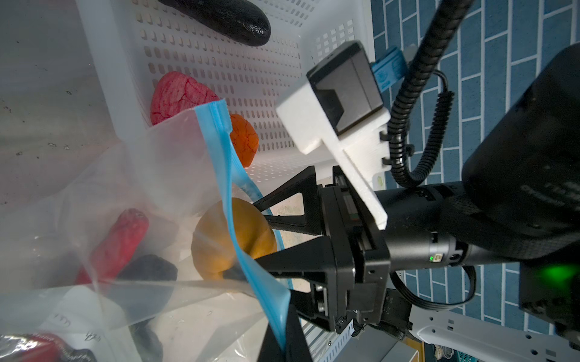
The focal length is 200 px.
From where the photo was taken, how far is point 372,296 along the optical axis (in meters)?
0.118

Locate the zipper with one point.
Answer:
[229,188]

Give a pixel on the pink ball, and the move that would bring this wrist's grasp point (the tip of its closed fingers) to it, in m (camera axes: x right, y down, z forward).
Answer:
(179, 93), offset (-0.092, -0.138, 0.088)

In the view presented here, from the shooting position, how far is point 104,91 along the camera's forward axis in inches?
5.07

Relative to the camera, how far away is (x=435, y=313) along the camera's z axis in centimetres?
37.3

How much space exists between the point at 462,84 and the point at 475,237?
23.67 inches

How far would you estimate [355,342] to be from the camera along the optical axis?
539 mm

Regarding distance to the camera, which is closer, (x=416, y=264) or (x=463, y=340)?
(x=416, y=264)

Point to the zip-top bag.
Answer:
(141,163)

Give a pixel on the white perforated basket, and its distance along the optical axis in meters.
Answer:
(220, 62), 0.279 meters

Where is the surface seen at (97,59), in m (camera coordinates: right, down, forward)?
(-0.114, -0.080, 0.125)

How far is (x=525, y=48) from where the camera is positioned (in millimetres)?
423

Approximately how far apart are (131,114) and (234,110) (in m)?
0.173

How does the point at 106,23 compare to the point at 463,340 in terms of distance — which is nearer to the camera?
the point at 106,23

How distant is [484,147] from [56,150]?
31.5 cm

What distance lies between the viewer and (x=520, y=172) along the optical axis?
8.0 cm

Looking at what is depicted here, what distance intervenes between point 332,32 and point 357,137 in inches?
12.62

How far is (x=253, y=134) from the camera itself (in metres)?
0.232

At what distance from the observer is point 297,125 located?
0.093m

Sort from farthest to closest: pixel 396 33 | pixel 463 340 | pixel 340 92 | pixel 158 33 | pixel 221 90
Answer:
pixel 396 33 → pixel 463 340 → pixel 221 90 → pixel 158 33 → pixel 340 92

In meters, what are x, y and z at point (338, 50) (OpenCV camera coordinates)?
(0.025, -0.061, 0.090)
